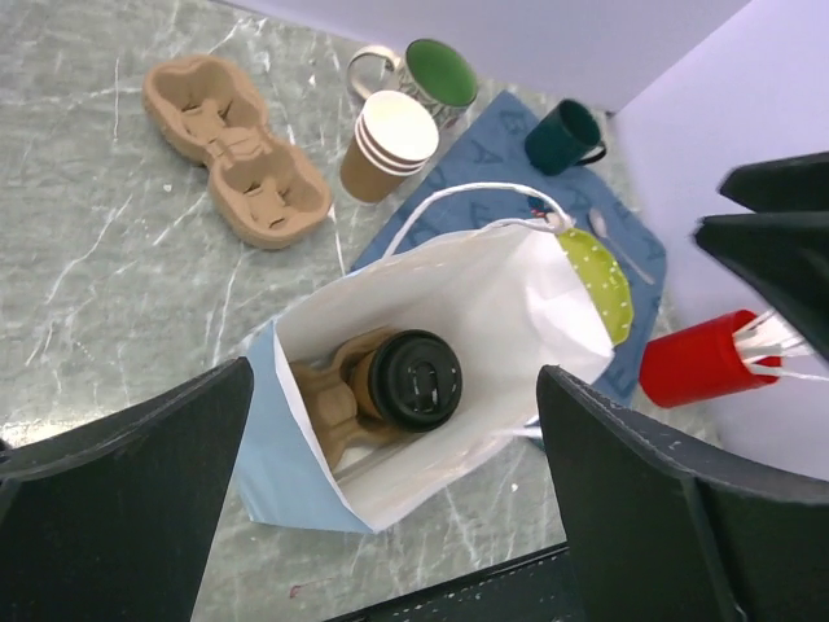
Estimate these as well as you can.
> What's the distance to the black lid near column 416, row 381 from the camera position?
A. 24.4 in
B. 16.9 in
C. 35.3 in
B
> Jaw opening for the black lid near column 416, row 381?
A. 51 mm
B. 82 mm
B
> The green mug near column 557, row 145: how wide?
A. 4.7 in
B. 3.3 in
A
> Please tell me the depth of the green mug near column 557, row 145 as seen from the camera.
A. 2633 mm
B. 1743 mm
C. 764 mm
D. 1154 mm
C
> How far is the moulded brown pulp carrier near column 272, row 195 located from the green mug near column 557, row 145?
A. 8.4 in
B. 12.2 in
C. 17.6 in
C
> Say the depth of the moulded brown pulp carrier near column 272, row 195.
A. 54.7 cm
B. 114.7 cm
A
